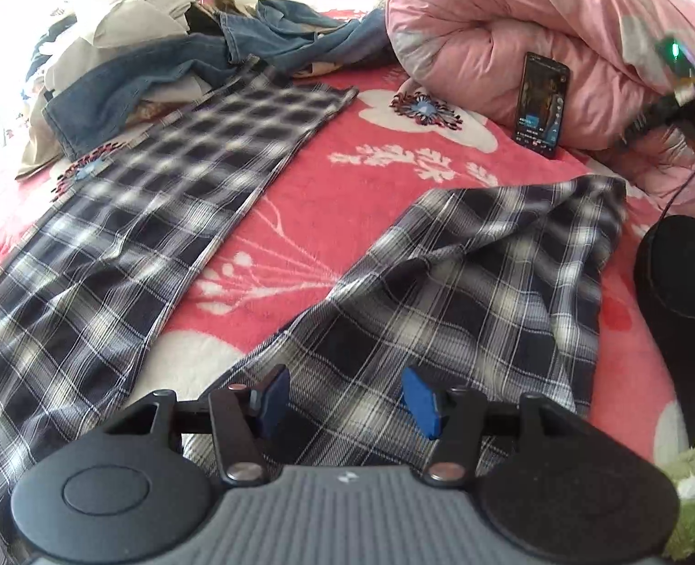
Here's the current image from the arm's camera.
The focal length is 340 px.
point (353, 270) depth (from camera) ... 0.232 metres
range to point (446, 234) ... 0.255 metres
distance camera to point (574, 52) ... 0.343 metres
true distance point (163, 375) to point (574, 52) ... 0.632 metres
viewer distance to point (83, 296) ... 0.213 metres
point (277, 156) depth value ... 0.332 metres
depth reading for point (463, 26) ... 0.381 metres
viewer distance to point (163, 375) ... 0.187 metres
